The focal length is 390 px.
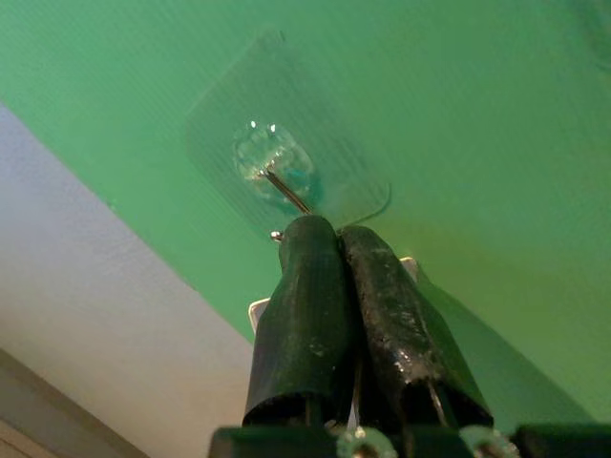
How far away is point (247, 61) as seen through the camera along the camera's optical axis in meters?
0.10

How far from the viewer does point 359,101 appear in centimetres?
9.6

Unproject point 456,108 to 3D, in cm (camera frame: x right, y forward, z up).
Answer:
(3.5, 8.9, 2.7)

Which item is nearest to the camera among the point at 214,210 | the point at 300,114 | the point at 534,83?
the point at 534,83

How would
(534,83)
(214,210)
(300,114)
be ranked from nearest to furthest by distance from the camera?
1. (534,83)
2. (300,114)
3. (214,210)

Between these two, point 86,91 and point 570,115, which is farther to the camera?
point 86,91

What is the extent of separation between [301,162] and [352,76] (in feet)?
0.09

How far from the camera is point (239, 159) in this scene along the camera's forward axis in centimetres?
12.0

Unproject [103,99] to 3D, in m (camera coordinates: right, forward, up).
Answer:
(-0.068, 0.129, 0.042)

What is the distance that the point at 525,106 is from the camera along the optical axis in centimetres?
8.3

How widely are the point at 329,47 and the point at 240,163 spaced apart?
4.5 cm

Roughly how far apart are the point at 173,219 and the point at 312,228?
3.25 inches

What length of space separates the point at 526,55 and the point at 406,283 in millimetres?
53

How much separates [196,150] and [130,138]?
0.03 metres

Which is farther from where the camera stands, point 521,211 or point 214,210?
point 214,210

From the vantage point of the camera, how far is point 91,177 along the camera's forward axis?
16.1 cm

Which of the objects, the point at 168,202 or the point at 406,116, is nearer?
the point at 406,116

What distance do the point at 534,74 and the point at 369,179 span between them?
4.4 centimetres

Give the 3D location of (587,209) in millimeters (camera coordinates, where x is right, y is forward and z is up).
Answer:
(65, 89, 4)

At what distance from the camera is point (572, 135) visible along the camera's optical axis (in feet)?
0.27

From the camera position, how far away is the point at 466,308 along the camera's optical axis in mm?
111

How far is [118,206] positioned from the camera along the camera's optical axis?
16.7cm

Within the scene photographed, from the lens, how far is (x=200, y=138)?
121 millimetres
